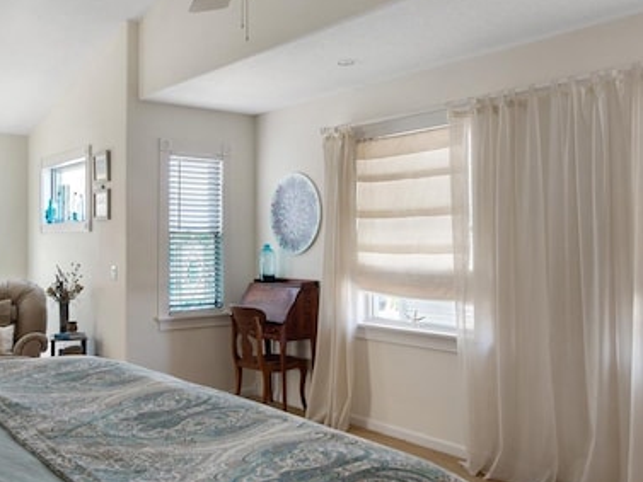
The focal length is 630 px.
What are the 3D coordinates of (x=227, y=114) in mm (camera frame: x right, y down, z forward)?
(-795, -1062, 5261)

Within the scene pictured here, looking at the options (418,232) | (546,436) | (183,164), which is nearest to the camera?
(546,436)

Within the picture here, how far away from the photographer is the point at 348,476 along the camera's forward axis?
1.36 m

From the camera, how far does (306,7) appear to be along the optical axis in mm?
3450

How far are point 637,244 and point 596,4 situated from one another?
115 centimetres

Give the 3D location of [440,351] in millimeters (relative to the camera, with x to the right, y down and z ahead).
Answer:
(752, 704, 4049)

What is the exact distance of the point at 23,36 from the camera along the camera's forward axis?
4.57 meters

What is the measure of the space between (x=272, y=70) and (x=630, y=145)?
7.07 feet

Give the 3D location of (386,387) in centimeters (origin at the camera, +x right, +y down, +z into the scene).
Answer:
(44, 101, 437)

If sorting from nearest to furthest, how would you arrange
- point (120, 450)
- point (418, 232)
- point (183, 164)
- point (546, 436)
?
point (120, 450), point (546, 436), point (418, 232), point (183, 164)

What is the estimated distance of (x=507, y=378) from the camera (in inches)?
141

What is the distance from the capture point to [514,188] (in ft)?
11.8

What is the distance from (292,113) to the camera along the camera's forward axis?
5.06 metres

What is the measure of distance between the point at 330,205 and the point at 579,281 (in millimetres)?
1837

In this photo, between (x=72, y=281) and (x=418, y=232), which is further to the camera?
(x=72, y=281)

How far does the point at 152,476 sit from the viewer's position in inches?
53.4

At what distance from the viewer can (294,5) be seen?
352 cm

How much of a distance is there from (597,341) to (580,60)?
1.46 meters

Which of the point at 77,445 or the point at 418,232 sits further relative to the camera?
the point at 418,232

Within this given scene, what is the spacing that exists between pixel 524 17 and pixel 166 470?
2.81 metres

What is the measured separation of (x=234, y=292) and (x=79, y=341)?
1.30 metres

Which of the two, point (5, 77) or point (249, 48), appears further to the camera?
point (5, 77)

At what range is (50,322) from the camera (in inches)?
231
